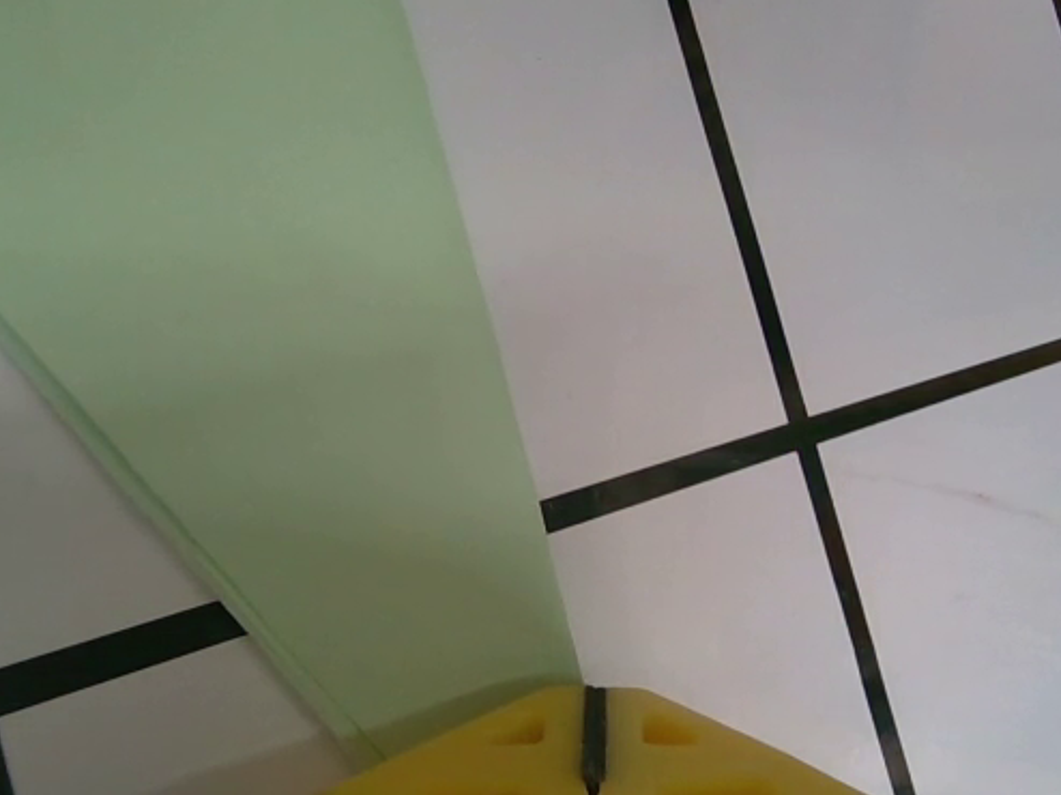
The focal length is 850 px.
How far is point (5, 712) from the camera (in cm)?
7.3
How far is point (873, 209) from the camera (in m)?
0.14
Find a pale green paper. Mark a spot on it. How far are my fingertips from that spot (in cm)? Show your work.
Where the fingertips would meet: at (593, 735), depth: about 9.4 cm
Pale green paper: at (181, 190), depth: about 8.4 cm
Ahead = object depth - fingertip depth = 8.4 - 9.4 = -1.0 cm
Right of the fingertips: about -4.1 cm
Down from the fingertips: about -5.8 cm
Straight-line distance = sqrt(ahead^2 + right^2 + down^2) = sqrt((-1.0)^2 + (-4.1)^2 + (-5.8)^2) = 7.2 cm
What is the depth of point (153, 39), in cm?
8.5
